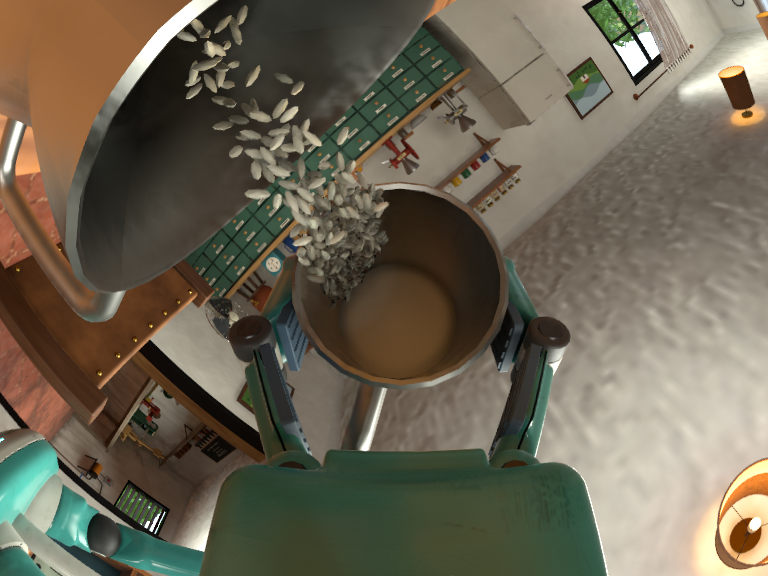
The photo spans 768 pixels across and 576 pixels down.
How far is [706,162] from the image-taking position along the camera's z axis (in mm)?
1501

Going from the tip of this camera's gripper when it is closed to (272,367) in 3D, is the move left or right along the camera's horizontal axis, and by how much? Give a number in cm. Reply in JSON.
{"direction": "left", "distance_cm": 3.7}

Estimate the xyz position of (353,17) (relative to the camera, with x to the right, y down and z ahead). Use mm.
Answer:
(-10, -90, 85)

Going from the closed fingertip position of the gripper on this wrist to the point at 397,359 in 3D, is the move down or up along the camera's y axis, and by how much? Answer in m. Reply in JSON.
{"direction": "down", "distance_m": 0.036}

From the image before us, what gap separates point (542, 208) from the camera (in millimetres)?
2981

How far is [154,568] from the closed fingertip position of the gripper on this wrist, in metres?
0.879

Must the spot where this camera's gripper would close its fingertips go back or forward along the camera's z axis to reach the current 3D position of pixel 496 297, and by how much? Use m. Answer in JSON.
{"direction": "back", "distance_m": 0.029}

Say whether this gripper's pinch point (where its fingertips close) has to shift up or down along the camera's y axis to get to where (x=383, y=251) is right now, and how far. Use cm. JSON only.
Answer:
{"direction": "up", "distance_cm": 1.9}

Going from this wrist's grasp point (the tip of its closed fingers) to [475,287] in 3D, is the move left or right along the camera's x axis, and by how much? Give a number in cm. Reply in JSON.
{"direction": "right", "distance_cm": 3.2}

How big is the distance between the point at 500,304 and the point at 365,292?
0.089 m

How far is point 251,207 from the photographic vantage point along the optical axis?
2.335 meters

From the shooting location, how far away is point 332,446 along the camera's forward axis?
2.585 metres

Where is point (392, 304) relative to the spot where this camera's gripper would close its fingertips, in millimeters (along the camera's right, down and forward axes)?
(-2, 8, 39)

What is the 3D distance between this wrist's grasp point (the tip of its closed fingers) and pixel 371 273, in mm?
47

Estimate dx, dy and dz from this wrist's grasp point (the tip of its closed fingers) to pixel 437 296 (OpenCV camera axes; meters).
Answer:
(0.022, 0.004, 0.040)

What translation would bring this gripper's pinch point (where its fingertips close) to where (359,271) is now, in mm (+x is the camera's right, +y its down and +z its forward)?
(-17, -8, 10)

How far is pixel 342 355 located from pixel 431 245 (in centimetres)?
6.4

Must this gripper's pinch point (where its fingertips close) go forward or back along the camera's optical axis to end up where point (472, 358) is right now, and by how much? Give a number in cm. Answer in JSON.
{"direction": "back", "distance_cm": 3.9}

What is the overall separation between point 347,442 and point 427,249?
9.5 cm

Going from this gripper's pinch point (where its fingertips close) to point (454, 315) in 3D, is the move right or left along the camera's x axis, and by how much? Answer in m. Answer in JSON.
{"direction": "right", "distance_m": 0.031}
